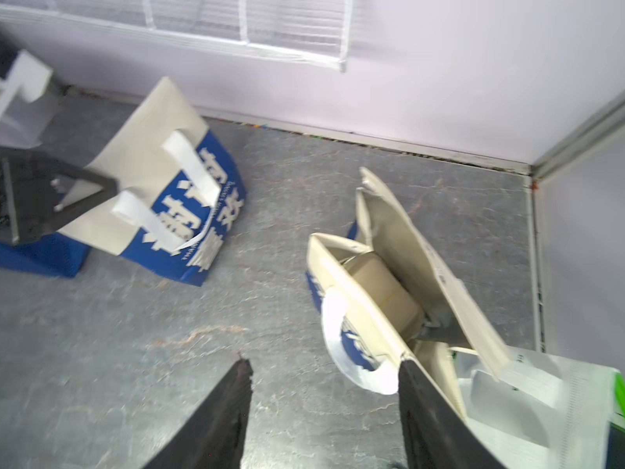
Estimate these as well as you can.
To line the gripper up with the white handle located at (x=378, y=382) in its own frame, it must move 183 mm down.
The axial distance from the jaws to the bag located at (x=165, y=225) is 249 mm.
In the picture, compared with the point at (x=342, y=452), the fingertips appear higher.
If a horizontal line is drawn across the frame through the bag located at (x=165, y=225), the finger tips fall below it.
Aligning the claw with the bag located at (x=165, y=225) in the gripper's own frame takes 211 mm left and 65 mm down.
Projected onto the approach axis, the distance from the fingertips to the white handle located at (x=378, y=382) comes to 127 mm.
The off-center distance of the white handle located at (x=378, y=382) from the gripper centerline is 61 mm right.
